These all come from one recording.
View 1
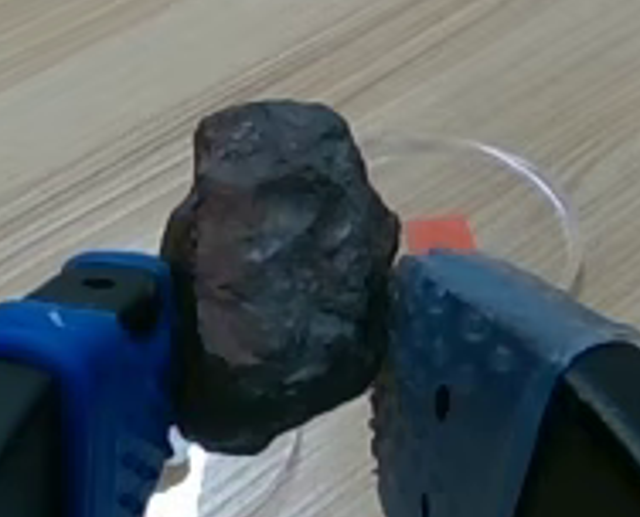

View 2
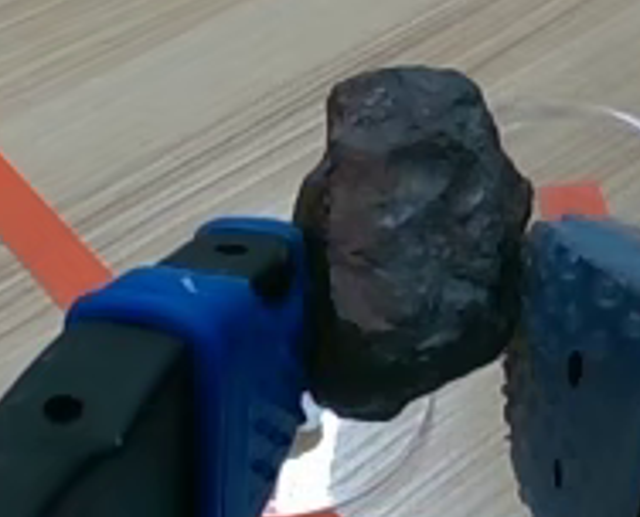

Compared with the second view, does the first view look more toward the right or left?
right
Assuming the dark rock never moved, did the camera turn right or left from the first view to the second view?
left
